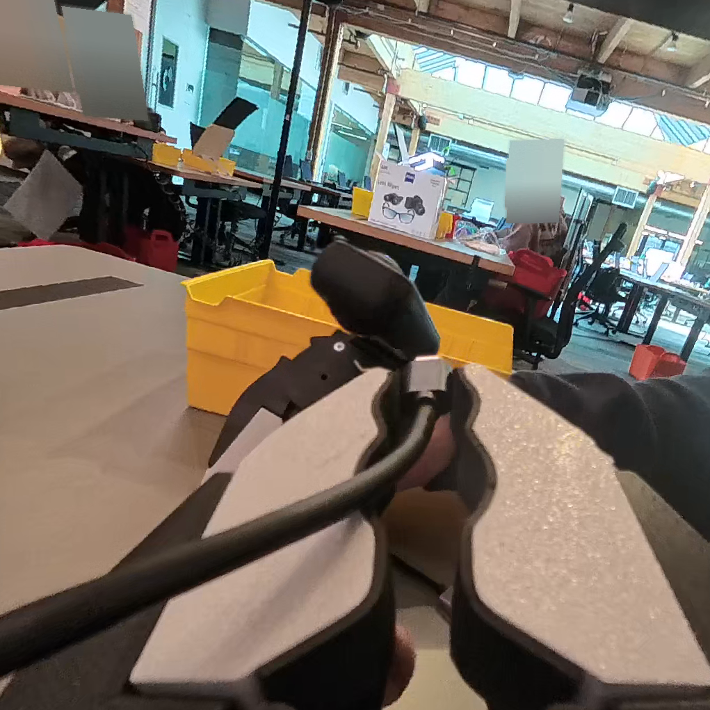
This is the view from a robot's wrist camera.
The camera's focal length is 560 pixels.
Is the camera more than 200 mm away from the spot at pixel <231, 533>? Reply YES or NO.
NO
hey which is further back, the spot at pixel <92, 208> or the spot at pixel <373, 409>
The spot at pixel <92, 208>
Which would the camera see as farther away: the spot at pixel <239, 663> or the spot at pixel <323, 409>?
The spot at pixel <323, 409>
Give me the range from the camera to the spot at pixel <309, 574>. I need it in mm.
74 mm
